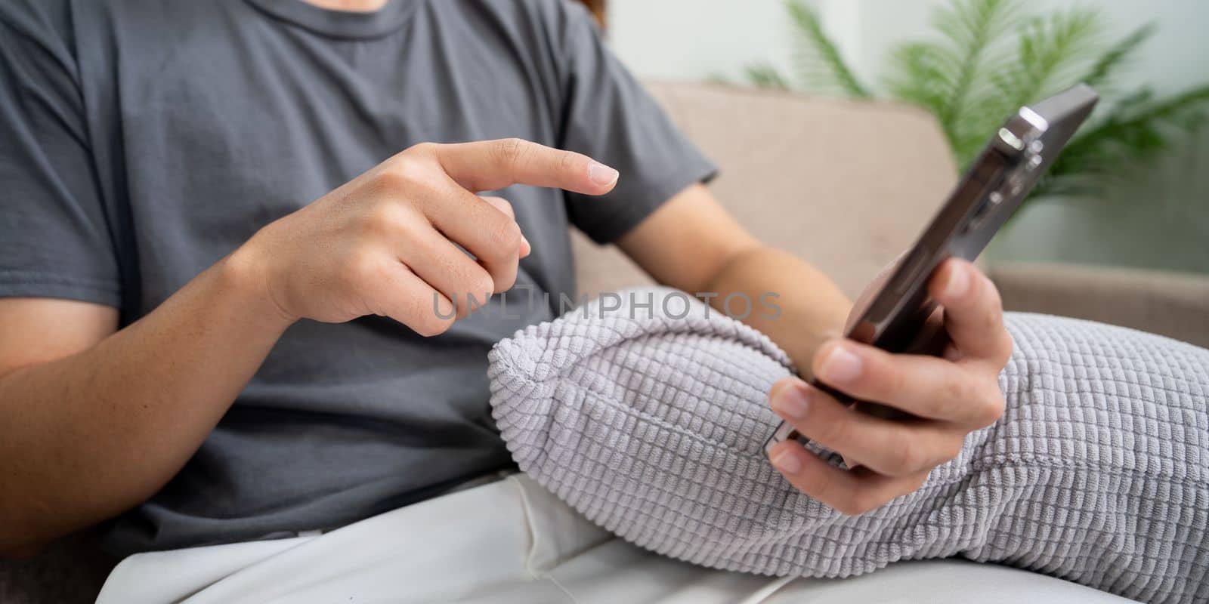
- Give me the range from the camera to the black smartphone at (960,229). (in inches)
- 10.5 in
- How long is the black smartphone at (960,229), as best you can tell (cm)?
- 15.0 cm
